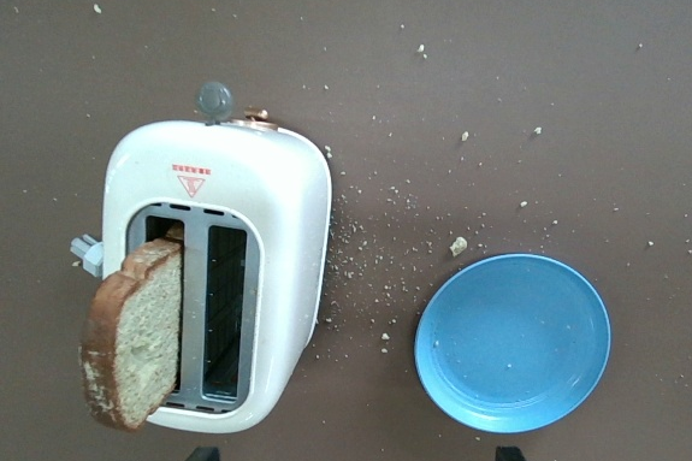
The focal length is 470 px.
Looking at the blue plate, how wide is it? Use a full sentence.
The blue plate has a width of 0.196 metres.
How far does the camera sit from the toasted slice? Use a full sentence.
The toasted slice sits 0.262 metres from the camera.
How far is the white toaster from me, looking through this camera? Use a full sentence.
Looking through the camera, the white toaster is about 0.288 metres away.
